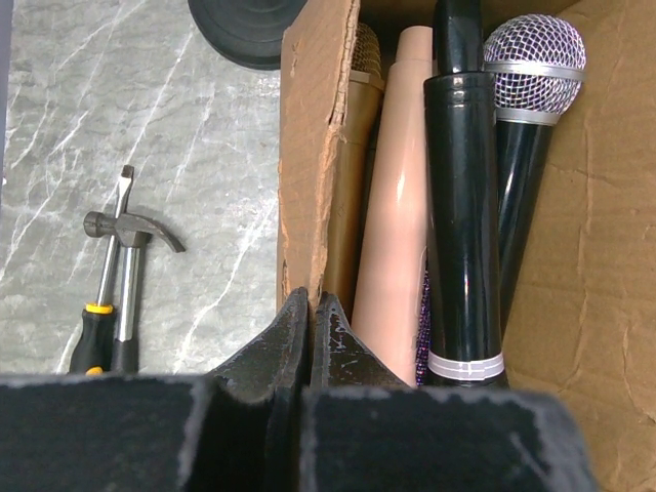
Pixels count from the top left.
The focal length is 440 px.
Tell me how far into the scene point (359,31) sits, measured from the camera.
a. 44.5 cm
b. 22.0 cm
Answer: b
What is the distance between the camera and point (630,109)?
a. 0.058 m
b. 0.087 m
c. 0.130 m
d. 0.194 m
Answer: d
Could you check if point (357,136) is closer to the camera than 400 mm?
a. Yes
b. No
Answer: a
